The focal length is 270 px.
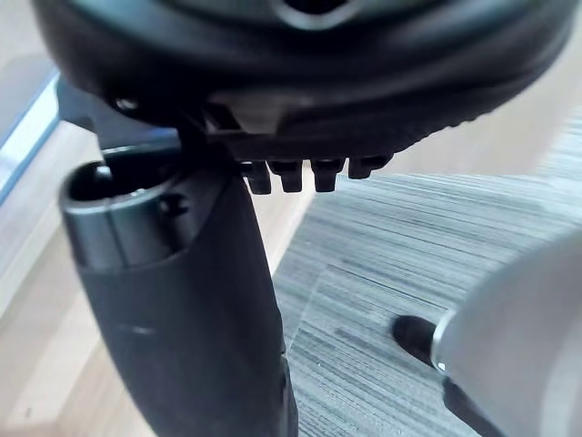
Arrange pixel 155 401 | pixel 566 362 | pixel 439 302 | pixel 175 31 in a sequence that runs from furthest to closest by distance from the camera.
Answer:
pixel 439 302 → pixel 566 362 → pixel 155 401 → pixel 175 31

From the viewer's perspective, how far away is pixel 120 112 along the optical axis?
0.05 metres

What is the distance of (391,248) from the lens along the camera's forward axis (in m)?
0.60

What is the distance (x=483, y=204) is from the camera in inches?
22.24

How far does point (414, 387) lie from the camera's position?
0.49 meters

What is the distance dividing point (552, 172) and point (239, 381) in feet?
2.35

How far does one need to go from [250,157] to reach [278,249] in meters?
0.62

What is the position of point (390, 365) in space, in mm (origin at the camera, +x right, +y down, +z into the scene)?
(174, 268, 515)

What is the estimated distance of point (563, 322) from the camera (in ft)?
0.45

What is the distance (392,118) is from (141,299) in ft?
0.19

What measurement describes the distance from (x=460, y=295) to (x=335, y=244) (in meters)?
0.27

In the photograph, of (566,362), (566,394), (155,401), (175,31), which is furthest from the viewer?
(566,394)

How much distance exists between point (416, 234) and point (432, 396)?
0.30m

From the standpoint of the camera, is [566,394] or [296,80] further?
[566,394]

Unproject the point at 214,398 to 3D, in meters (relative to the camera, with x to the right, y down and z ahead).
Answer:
(-0.020, 0.042, 0.065)

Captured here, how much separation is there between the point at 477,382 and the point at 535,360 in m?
0.03

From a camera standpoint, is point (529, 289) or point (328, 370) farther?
point (328, 370)

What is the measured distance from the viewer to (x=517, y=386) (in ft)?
0.44

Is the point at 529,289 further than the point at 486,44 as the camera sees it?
Yes

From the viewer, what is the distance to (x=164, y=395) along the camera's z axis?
0.204 feet

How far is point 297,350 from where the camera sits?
58.7cm

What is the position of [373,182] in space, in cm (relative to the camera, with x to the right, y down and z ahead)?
(18.6, -9.8, 67.6)

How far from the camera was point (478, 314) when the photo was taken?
16.4 cm
